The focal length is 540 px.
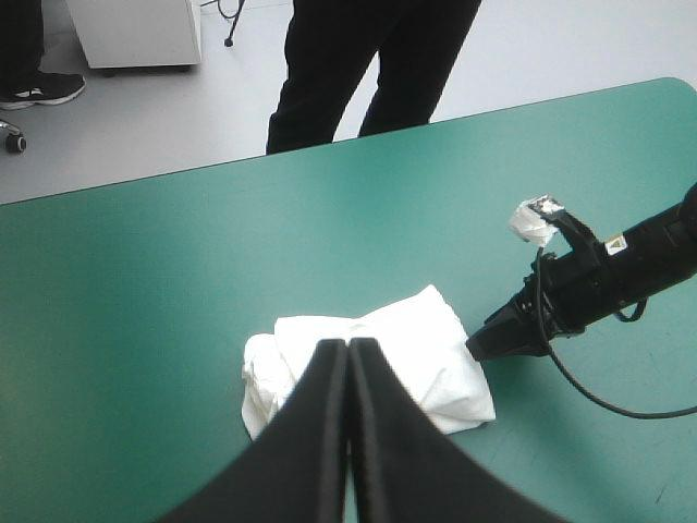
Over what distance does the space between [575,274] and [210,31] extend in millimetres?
2034

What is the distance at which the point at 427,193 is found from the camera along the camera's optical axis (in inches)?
27.34

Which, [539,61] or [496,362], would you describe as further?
[539,61]

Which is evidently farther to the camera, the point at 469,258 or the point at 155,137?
the point at 155,137

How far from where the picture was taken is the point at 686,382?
0.564 m

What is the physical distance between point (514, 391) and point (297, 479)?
52.7cm

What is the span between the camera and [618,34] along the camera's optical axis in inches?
87.44

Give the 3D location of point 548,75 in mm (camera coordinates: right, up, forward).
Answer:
(764, 595, 2030)

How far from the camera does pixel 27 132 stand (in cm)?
177.6

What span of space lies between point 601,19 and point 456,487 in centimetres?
263.1

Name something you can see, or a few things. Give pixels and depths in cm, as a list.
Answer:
- T-shirt (425, 338): 57.0 cm

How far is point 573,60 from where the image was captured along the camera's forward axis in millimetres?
2097

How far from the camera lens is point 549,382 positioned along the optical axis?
0.554 meters

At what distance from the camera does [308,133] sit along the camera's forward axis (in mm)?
1122

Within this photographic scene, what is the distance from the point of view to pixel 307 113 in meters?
1.070

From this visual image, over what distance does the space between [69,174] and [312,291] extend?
1.381m

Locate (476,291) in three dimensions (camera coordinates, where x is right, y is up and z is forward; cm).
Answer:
(15.0, -6.5, 61.3)

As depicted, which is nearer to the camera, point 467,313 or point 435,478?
point 435,478
